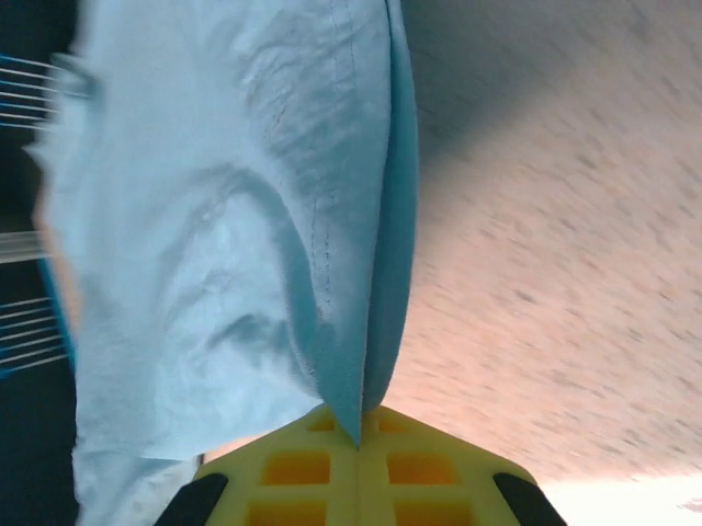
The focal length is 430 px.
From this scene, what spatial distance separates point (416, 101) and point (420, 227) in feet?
0.194

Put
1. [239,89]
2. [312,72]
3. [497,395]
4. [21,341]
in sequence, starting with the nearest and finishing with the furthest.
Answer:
[497,395], [312,72], [239,89], [21,341]

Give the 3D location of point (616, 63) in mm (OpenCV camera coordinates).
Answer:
(91, -70, 146)

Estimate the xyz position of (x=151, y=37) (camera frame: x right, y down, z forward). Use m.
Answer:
(-0.163, -0.187, 0.345)

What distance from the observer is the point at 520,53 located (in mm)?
166

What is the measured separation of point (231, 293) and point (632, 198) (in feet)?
0.802

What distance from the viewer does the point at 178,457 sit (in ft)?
1.267

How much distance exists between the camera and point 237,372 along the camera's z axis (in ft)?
1.004

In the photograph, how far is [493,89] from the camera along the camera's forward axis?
6.92 inches

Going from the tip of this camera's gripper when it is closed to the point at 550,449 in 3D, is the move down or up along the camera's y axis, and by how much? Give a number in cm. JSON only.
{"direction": "down", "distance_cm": 4.4}

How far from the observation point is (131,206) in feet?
1.366

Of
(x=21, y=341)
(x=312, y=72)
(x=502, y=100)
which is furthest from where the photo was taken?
(x=21, y=341)

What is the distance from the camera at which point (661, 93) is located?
0.139 meters

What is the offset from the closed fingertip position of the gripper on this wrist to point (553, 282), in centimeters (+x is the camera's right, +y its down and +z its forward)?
(7.9, -2.9, 7.9)

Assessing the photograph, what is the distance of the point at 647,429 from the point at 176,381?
348 millimetres

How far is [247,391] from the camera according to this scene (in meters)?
0.300

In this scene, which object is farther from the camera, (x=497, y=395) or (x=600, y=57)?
(x=497, y=395)

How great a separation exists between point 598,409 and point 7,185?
76.8cm

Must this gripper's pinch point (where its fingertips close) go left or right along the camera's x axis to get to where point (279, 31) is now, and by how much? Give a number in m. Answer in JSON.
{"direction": "left", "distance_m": 0.043}

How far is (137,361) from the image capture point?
0.436 m

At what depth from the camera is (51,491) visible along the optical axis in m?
0.666

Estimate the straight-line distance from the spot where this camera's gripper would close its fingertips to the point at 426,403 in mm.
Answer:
142

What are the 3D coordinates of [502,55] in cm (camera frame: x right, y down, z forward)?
(6.0, -8.5, 17.1)

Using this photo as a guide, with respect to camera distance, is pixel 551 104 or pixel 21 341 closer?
pixel 551 104

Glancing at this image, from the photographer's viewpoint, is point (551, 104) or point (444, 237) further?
point (444, 237)

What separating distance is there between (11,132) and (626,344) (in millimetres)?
670

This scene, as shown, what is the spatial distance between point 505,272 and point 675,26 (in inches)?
3.93
